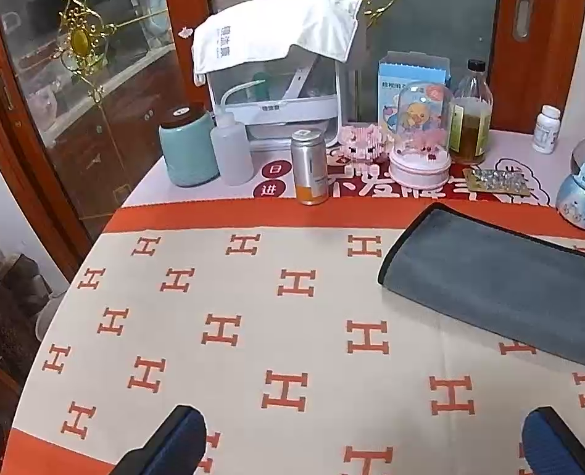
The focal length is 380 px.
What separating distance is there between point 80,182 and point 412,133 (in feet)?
3.56

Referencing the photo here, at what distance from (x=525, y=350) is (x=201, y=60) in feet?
2.22

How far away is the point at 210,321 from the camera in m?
0.46

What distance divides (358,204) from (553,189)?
36.9cm

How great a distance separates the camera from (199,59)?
0.62 m

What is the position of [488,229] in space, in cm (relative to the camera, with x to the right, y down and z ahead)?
(27.7, -1.8, 49.3)

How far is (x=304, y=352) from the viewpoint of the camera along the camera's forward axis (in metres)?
0.40

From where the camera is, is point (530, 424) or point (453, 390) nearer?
point (530, 424)

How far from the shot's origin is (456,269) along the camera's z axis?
1.457 ft

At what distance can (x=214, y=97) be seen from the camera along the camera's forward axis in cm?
68.2

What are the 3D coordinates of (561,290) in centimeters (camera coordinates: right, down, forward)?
(34.1, 5.7, 39.5)

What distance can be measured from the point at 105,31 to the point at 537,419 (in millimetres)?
1096

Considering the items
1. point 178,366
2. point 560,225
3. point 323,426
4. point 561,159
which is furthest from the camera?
point 561,159

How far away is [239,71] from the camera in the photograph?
65.6 cm

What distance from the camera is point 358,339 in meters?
0.41

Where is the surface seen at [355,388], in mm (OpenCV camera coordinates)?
(62, 153, 361)

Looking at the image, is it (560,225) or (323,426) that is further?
(560,225)

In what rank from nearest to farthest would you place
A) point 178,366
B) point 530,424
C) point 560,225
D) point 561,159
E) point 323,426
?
point 530,424
point 323,426
point 178,366
point 560,225
point 561,159

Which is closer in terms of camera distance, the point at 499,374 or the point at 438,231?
the point at 499,374

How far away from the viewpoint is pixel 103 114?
97.6 cm

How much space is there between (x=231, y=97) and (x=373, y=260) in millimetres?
415

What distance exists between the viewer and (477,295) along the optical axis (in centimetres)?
40.6

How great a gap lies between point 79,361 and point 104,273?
0.527ft
